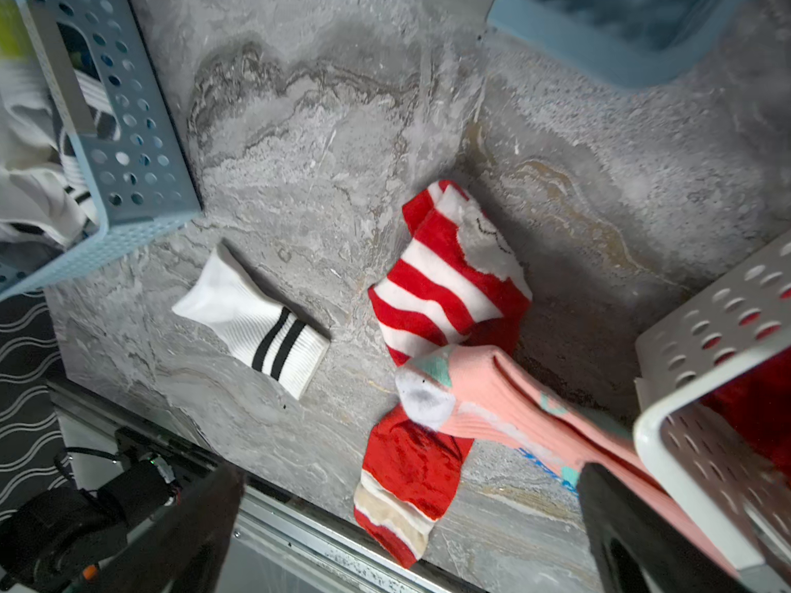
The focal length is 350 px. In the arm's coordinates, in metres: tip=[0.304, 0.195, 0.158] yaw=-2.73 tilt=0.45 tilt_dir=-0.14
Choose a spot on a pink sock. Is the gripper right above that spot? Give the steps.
Pink sock: at (468, 392)
Going straight down, the gripper lands at: (475, 371)
Error right in the image ≈ -0.004 m
Error up in the image ≈ -0.015 m
Image right, in the arm's axes = (cos(yaw), sin(yaw)) = (cos(-2.73), sin(-2.73)) = (-0.916, -0.400)
Image up, in the arm's axes = (-sin(yaw), cos(yaw)) = (0.400, -0.916)
Move = error right * image right + error up * image up = -0.004 * (-0.916, -0.400) + (-0.015) * (0.400, -0.916) = (-0.002, 0.015) m
Goal = tip + move = (0.304, 0.195) + (-0.002, 0.015) = (0.302, 0.210) m
Distance to move = sqrt((-0.002)^2 + 0.015^2) = 0.015 m
Lined up (within 0.02 m)? 0.015 < 0.02, so yes
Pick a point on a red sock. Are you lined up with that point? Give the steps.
Red sock: at (454, 293)
Going straight down, the gripper lands at: (475, 371)
Error right in the image ≈ -0.022 m
Error up in the image ≈ 0.022 m
Image right, in the arm's axes = (cos(yaw), sin(yaw)) = (cos(-2.73), sin(-2.73)) = (-0.916, -0.400)
Image up, in the arm's axes = (-sin(yaw), cos(yaw)) = (0.400, -0.916)
Move = error right * image right + error up * image up = -0.022 * (-0.916, -0.400) + 0.022 * (0.400, -0.916) = (0.029, -0.011) m
Goal = tip + move = (0.304, 0.195) + (0.029, -0.011) = (0.333, 0.184) m
Distance to move = sqrt(0.029^2 + (-0.011)^2) = 0.031 m
Lined up (within 0.02 m)? 0.031 >= 0.02, so no
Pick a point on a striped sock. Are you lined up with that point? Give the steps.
Striped sock: at (272, 340)
Going straight down, the gripper lands at: (475, 371)
Error right in the image ≈ -0.193 m
Error up in the image ≈ -0.041 m (measured in the arm's xy plane; from this camera angle, the point appears above the landing spot)
Image right, in the arm's axes = (cos(yaw), sin(yaw)) = (cos(-2.73), sin(-2.73)) = (-0.916, -0.400)
Image up, in the arm's axes = (-sin(yaw), cos(yaw)) = (0.400, -0.916)
Move = error right * image right + error up * image up = -0.193 * (-0.916, -0.400) + (-0.041) * (0.400, -0.916) = (0.160, 0.115) m
Goal = tip + move = (0.304, 0.195) + (0.160, 0.115) = (0.464, 0.310) m
Distance to move = sqrt(0.160^2 + 0.115^2) = 0.197 m
Lined up (within 0.02 m)? 0.197 >= 0.02, so no
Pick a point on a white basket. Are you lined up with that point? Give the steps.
White basket: at (760, 293)
Going straight down, the gripper lands at: (475, 371)
Error right in the image ≈ 0.106 m
Error up in the image ≈ 0.038 m
Image right, in the arm's axes = (cos(yaw), sin(yaw)) = (cos(-2.73), sin(-2.73)) = (-0.916, -0.400)
Image up, in the arm's axes = (-sin(yaw), cos(yaw)) = (0.400, -0.916)
Move = error right * image right + error up * image up = 0.106 * (-0.916, -0.400) + 0.038 * (0.400, -0.916) = (-0.082, -0.077) m
Goal = tip + move = (0.304, 0.195) + (-0.082, -0.077) = (0.222, 0.118) m
Distance to move = sqrt((-0.082)^2 + (-0.077)^2) = 0.112 m
Lined up (within 0.02 m)? 0.112 >= 0.02, so no
